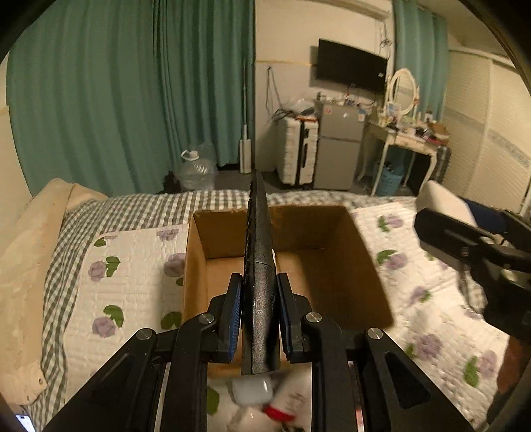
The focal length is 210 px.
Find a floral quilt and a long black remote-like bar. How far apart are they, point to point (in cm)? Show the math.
Floral quilt: at (126, 276), depth ≈ 28.8 cm
Long black remote-like bar: at (258, 266), depth ≈ 10.7 cm
Difference in the image plane ≈ 23.0 cm
Depth difference = 28.8 − 10.7 = 18.1 cm
Distance = √(difference in the image plane² + depth difference²) = √(23.0² + 18.1²) = 29.3 cm
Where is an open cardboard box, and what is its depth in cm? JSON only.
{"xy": [335, 266], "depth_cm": 31.5}
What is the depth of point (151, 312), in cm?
26.0
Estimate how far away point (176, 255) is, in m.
0.33
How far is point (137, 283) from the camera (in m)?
0.28
